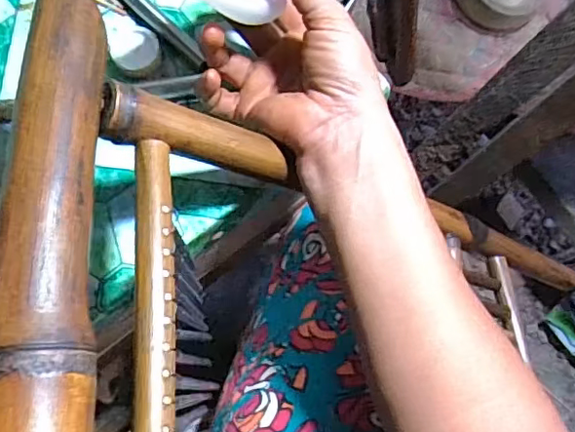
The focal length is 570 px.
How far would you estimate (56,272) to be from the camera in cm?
21.0

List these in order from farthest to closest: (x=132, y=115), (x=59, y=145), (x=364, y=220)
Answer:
(x=364, y=220) → (x=132, y=115) → (x=59, y=145)

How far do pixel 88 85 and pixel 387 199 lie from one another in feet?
0.527

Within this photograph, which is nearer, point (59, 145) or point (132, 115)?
point (59, 145)

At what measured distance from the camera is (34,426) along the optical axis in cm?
18.2

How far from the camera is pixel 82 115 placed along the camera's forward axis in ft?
0.814

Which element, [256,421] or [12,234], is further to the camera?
[256,421]

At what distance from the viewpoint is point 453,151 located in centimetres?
78.7

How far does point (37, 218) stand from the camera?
216 millimetres

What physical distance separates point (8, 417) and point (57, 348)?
0.026m

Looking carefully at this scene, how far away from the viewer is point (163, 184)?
27.6 cm

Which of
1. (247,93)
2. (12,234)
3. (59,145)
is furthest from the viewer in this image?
(247,93)

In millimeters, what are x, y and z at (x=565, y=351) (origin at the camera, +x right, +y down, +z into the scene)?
(452, 220, 907)

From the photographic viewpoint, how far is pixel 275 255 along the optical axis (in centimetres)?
47.0

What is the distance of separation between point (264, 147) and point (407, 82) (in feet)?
1.765

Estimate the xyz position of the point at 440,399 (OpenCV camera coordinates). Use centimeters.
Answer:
(7.9, 9.5, 28.9)

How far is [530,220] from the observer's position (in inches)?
38.89

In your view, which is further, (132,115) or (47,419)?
(132,115)

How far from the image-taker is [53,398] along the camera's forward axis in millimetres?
188

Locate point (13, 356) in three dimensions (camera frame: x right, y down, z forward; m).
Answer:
(-0.092, 0.047, 0.188)

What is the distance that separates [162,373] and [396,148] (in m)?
0.173

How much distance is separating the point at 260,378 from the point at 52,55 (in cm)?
26.7

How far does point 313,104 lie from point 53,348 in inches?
7.44
